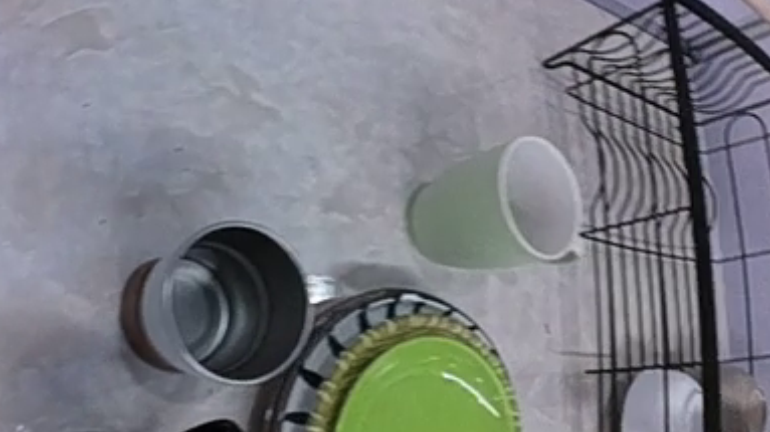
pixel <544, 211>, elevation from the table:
8.2 centimeters.
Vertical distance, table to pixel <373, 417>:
4.1 centimeters.
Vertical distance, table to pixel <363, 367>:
4.4 centimeters.
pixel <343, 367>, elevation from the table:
4.4 centimeters.
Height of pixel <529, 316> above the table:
0.0 centimeters.
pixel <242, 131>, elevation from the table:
0.0 centimeters.
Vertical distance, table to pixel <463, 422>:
4.1 centimeters.
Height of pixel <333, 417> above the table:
4.4 centimeters.
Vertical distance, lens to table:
38.0 centimeters.
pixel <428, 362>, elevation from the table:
4.6 centimeters.
